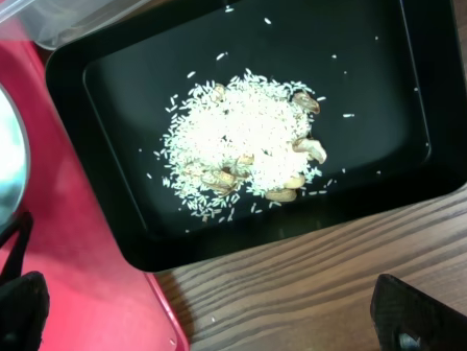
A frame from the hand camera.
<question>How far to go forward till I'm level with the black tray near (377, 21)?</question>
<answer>19.4 cm or so.</answer>
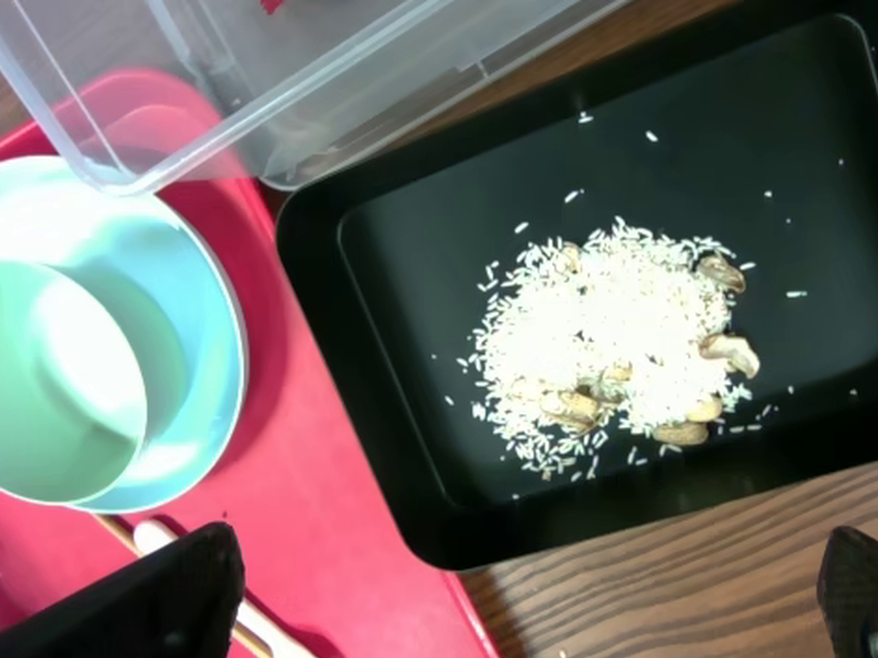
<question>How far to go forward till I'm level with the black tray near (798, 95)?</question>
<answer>20.0 cm or so.</answer>
